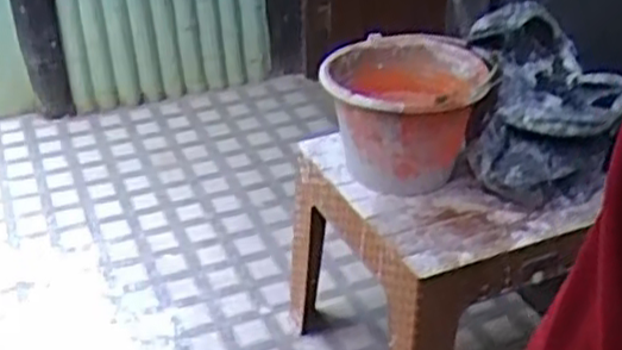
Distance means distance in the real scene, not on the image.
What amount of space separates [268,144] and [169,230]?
415mm

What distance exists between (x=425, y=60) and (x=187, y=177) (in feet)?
2.91

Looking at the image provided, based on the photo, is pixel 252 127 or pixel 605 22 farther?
pixel 252 127

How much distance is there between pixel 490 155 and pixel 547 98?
0.12 m

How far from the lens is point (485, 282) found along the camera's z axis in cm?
125.8

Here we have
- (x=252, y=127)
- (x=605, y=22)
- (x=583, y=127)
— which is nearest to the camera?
(x=583, y=127)

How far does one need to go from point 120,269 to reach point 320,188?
591 mm

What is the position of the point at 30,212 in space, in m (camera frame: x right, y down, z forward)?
(-0.656, 0.088, 1.895)

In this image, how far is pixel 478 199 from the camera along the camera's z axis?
133.8 centimetres

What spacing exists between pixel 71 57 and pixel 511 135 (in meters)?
1.21

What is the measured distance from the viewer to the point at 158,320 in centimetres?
167.7

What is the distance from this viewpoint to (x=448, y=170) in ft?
4.37

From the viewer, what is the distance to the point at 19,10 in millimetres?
1751

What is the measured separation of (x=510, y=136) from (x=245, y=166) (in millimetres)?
982

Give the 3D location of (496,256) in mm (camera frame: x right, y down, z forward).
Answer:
(280, 123, 1246)

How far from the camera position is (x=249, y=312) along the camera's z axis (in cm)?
172.6

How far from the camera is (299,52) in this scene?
7.534 ft

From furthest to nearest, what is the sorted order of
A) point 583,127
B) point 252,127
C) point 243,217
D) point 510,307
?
point 252,127, point 243,217, point 510,307, point 583,127

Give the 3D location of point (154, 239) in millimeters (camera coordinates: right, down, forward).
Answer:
(-358, 148, 1858)

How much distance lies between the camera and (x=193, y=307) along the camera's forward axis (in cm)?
171.3

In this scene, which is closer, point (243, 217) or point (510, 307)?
point (510, 307)

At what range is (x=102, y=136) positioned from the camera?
2.09m

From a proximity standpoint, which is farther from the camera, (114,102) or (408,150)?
(114,102)
